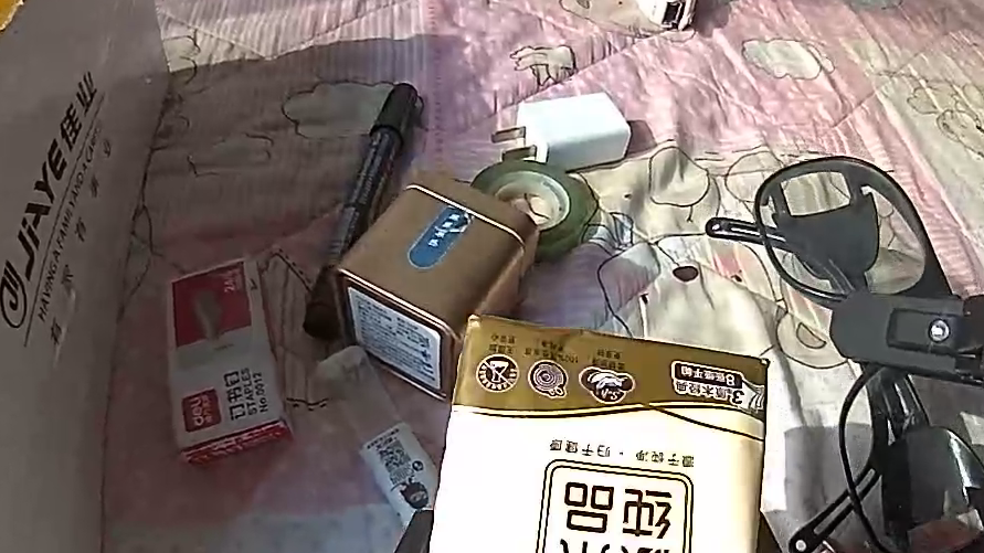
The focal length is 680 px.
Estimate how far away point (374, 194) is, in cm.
25.7
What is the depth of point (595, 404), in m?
0.102
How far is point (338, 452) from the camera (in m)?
0.208
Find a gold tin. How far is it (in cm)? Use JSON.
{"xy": [429, 288], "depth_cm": 19.4}
